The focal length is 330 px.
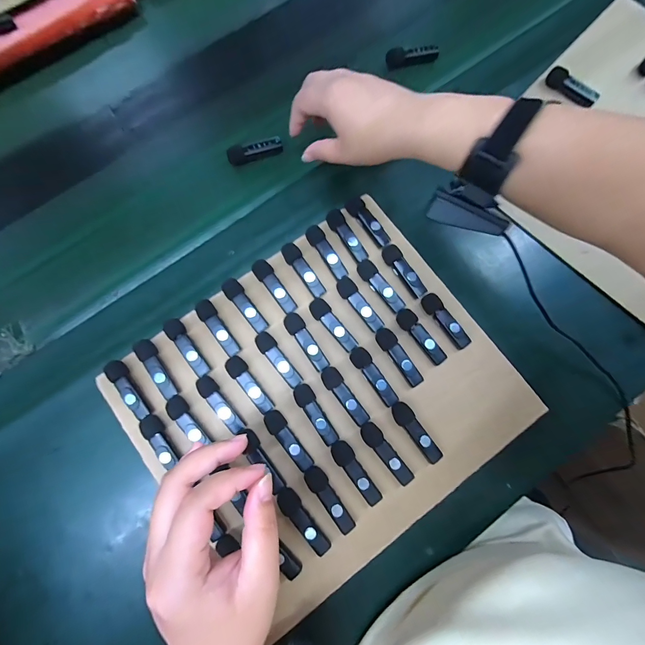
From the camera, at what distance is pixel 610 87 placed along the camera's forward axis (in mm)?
424

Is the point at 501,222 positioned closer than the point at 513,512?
Yes

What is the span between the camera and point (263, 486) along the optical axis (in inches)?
7.83

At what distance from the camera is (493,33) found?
1.490 ft

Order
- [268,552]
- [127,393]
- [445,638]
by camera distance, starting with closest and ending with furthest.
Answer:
[268,552] < [445,638] < [127,393]

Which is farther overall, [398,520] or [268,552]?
[398,520]

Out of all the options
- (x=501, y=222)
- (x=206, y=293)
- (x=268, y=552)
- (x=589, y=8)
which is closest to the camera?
(x=268, y=552)

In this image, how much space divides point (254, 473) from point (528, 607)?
0.612 feet

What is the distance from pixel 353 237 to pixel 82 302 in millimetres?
308

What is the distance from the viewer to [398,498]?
1.041 feet

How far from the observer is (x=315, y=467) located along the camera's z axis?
1.034 ft

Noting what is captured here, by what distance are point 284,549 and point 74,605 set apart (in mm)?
202

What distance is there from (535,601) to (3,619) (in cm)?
44.2

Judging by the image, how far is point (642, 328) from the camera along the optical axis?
346 mm

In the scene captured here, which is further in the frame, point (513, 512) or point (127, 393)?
point (513, 512)

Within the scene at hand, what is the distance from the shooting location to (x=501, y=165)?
243mm

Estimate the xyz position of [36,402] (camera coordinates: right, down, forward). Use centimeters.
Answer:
(-29.9, 8.4, 34.5)

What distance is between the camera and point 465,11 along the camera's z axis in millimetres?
495

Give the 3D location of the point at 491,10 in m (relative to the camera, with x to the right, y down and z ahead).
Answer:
(0.250, -0.459, 0.486)

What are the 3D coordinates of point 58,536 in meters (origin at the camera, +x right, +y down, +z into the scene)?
(-0.260, 0.211, 0.324)

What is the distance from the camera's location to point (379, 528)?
0.312 metres

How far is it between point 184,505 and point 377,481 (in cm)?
19.8

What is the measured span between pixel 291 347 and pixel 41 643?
1.119 ft
